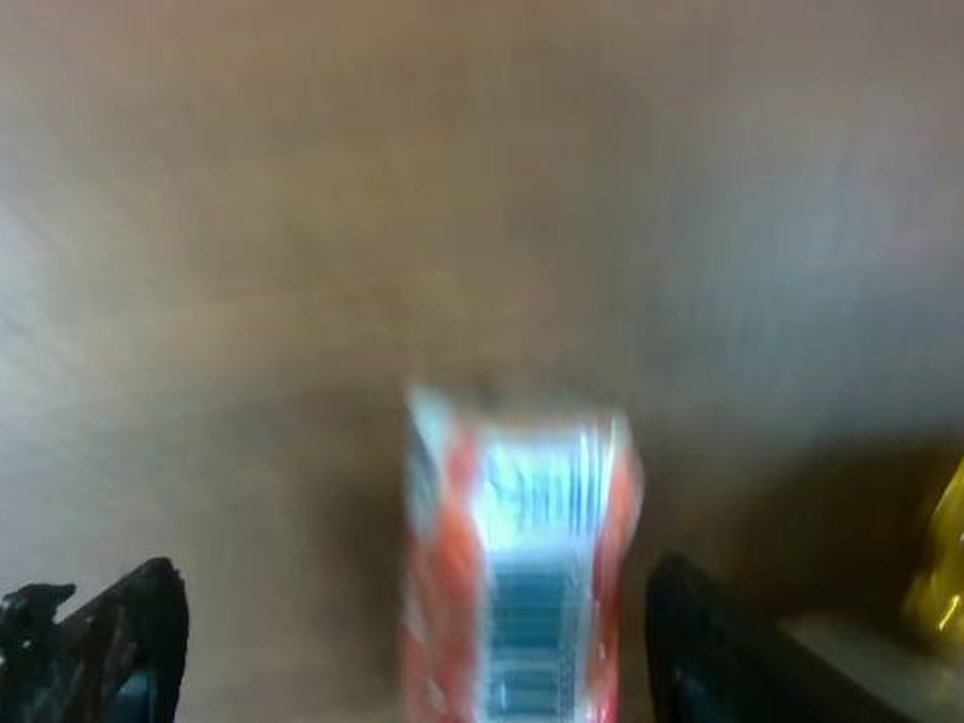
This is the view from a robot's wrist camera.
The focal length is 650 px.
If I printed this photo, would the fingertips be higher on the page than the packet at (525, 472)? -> No.
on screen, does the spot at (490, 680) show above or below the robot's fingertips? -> Below.
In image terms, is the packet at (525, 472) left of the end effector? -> No.
